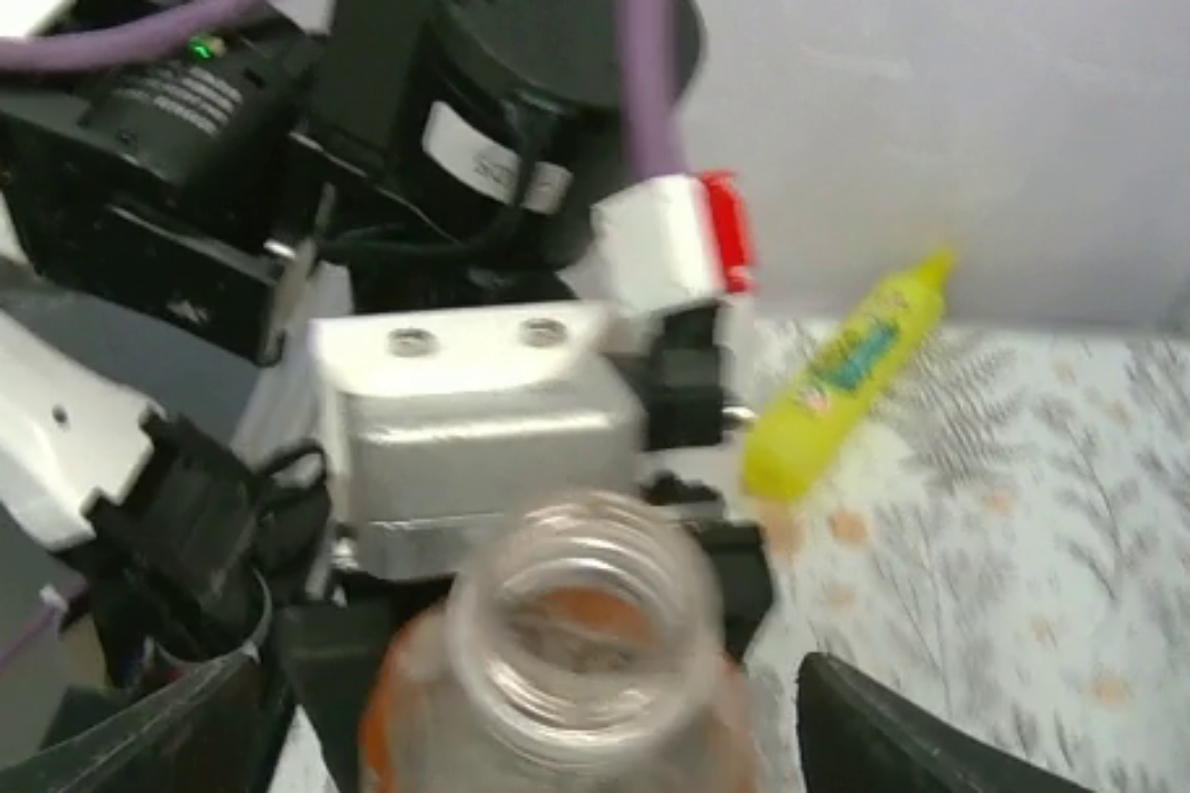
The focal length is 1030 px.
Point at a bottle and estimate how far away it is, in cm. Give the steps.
Pixel: (792, 444)
Opposite edges: (821, 349), (877, 396)
Span in pixels = sqrt((877 - 821)^2 + (396 - 349)^2) = 73 px
Actual span: about 4.0 cm
Distance = focal length * actual span / span in pixels = 1030 * 4.0 / 73 = 56.4 cm
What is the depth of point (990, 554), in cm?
53.3
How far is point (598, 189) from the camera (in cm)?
21.3
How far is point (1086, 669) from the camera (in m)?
0.49
